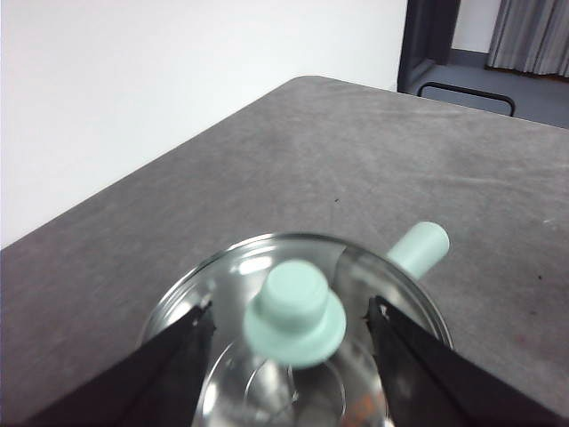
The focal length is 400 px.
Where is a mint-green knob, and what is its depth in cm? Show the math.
Pixel: (295, 319)
Edges: (271, 359), (324, 278)
Apparent span = √((324 - 271)² + (359 - 278)²) = 97 px
Actual span ≈ 4.4 cm
Depth = focal length × actual span / apparent span = 400 × 4.4 / 97 = 18.1 cm
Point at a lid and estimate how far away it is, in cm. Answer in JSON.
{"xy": [250, 389], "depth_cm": 24.4}
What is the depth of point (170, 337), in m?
0.096
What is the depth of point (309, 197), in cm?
54.3
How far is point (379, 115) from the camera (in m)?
0.724
